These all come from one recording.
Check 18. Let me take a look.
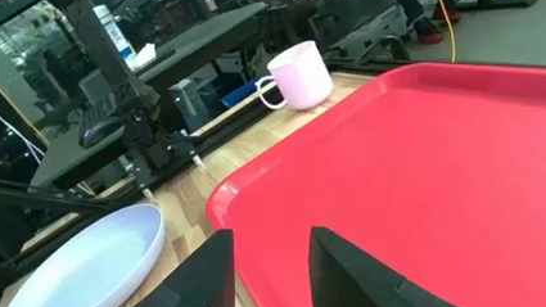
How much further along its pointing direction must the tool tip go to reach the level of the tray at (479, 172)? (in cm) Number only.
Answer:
24.5
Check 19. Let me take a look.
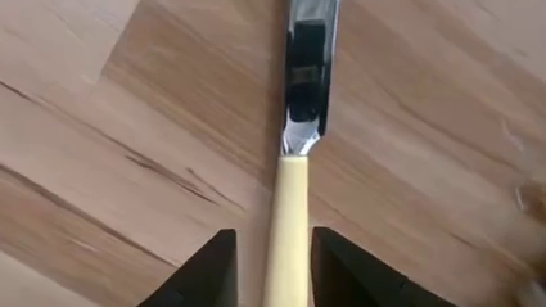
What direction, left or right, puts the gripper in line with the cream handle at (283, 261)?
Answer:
right
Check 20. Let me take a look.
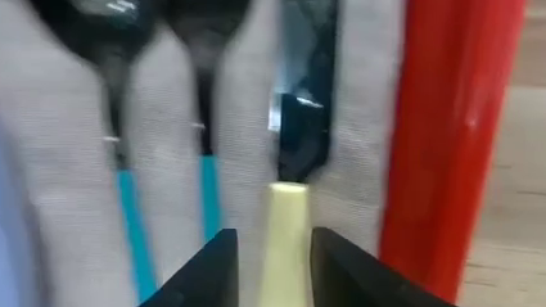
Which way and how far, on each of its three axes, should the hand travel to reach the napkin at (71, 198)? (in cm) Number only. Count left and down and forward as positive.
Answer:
6.2, 0.0, 2.9
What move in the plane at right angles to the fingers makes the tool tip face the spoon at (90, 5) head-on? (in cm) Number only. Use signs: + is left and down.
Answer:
5.0, -5.9
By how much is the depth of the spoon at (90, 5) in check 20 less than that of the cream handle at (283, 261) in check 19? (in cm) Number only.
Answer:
4.9
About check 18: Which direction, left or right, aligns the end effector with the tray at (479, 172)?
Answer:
right
